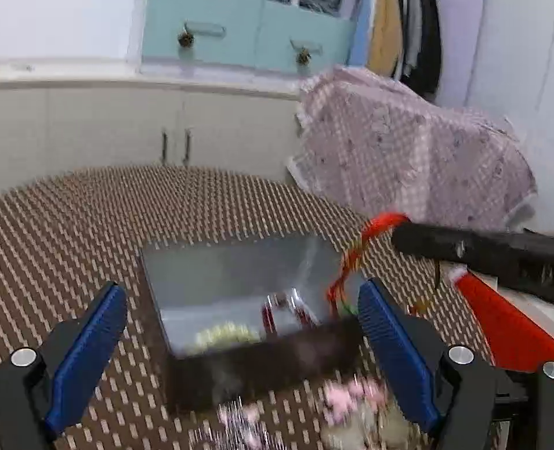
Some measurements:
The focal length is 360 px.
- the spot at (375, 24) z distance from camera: 111.2 cm
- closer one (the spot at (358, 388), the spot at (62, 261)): the spot at (358, 388)
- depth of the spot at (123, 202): 39.8 cm
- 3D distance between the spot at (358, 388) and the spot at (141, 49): 101.2 cm
